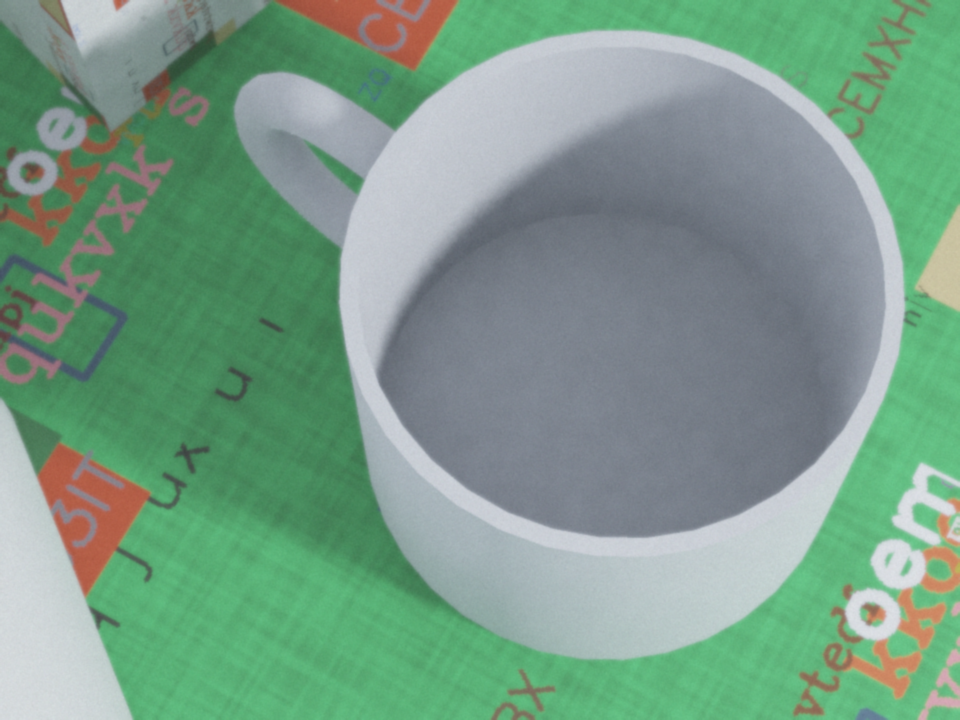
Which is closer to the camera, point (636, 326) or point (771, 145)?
point (771, 145)

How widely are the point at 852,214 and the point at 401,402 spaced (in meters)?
0.10

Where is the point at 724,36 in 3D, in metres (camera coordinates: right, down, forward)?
(0.050, -0.066, 0.475)

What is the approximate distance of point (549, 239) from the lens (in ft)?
1.50

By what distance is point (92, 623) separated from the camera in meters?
0.43

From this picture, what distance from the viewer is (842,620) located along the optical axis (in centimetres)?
43.5

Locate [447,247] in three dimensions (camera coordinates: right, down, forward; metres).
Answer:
(-0.006, -0.021, 0.443)

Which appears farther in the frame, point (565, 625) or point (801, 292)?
point (801, 292)

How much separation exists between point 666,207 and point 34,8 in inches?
4.99

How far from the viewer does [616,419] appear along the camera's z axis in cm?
44.4

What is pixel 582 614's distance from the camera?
40.0cm

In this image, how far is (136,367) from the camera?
0.45 m

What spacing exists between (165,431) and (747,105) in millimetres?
131

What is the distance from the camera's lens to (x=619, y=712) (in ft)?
1.41

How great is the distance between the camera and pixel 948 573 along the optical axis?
1.435 ft

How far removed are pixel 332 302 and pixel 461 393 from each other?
1.29 inches

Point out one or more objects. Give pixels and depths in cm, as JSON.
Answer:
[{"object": "mug", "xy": [600, 327], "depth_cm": 45.0}]
